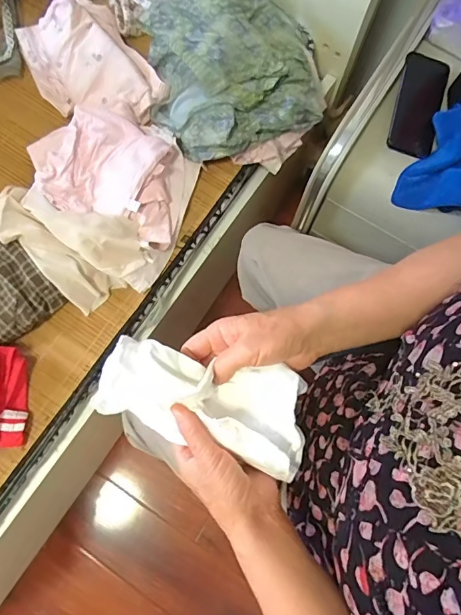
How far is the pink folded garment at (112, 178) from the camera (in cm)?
69.2
